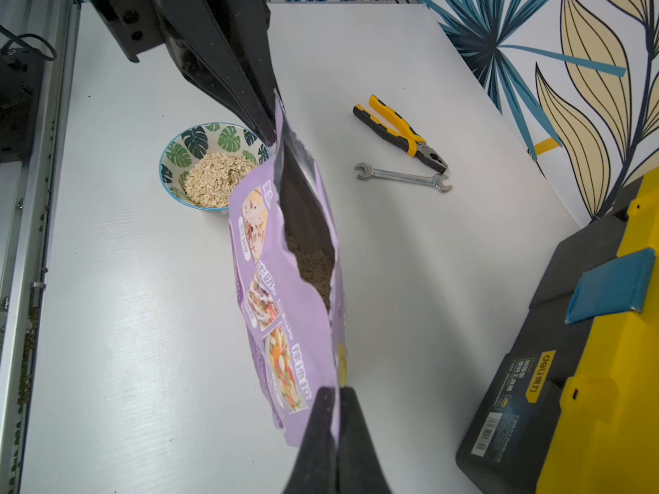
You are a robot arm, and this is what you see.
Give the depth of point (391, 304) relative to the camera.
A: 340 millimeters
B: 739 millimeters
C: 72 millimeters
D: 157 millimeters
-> A: 340 millimeters
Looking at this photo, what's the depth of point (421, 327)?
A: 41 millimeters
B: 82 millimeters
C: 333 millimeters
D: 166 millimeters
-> C: 333 millimeters
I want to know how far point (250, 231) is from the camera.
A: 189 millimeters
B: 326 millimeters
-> A: 189 millimeters
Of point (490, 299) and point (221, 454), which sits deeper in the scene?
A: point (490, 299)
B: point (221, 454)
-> A: point (490, 299)
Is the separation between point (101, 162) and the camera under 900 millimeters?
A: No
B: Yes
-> B: Yes
